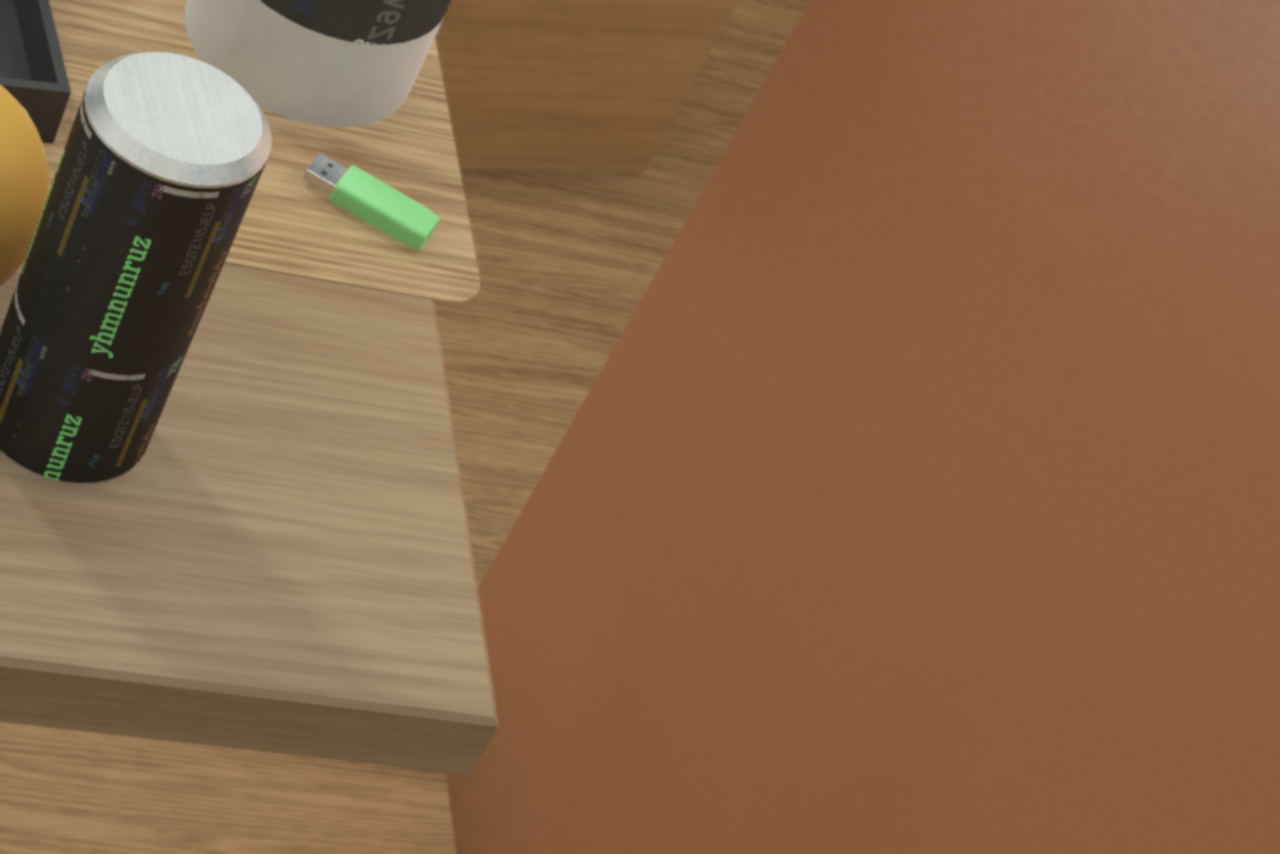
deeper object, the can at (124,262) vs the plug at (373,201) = The plug
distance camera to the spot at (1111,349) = 46 inches
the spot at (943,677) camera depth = 50 inches
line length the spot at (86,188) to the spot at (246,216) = 8 inches
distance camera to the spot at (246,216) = 37 inches
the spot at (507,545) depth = 71 inches
